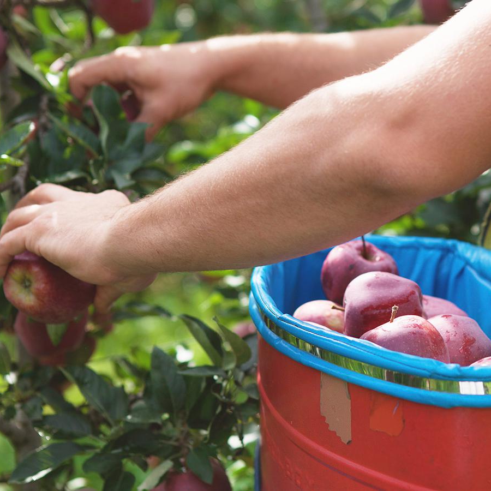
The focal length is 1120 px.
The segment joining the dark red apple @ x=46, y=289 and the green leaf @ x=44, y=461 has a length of 157 mm.
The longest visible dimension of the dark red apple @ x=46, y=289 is 76 mm.
